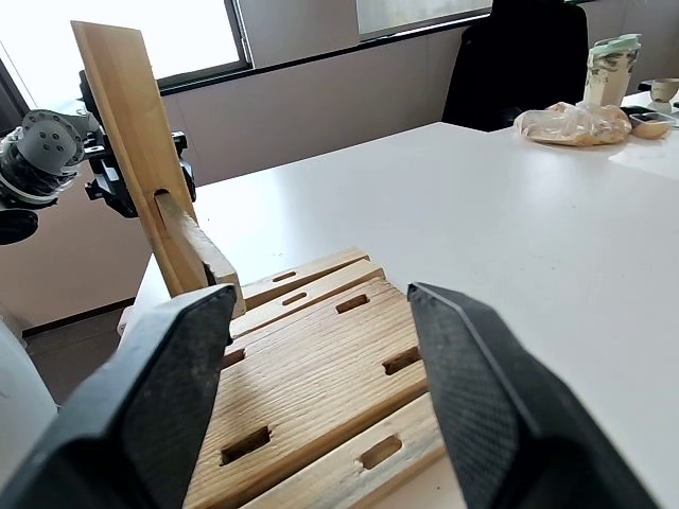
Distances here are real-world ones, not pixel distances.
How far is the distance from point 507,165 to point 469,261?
31.0cm

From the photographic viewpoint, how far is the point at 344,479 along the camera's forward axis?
0.186 meters

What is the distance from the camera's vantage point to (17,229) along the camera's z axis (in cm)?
34.6

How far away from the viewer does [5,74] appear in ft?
3.700

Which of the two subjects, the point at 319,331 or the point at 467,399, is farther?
the point at 319,331

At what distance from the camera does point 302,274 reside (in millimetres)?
380

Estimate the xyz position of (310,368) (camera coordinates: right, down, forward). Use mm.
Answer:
(-19, 76, 258)

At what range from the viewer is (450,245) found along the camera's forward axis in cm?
41.4

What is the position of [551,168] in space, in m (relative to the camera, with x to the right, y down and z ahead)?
(0.365, -0.177, 0.543)

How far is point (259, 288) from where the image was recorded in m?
0.371

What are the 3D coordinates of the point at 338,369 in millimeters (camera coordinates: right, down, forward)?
(4, 75, 251)

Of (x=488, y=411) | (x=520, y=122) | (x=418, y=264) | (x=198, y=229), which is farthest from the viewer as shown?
(x=520, y=122)

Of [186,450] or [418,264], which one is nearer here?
[186,450]

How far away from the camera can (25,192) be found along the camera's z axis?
0.327m

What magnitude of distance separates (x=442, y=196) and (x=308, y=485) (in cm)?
46.9

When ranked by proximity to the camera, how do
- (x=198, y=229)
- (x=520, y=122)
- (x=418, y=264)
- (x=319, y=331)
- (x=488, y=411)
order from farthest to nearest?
(x=520, y=122) → (x=418, y=264) → (x=319, y=331) → (x=198, y=229) → (x=488, y=411)

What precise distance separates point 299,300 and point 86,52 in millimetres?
242

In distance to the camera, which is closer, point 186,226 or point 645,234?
point 186,226

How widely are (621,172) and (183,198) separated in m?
0.606

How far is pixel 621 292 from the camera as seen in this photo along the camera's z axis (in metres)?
0.298

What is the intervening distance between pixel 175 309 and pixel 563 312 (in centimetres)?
32.8

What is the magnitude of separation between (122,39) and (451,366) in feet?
0.767

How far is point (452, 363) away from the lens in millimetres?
73
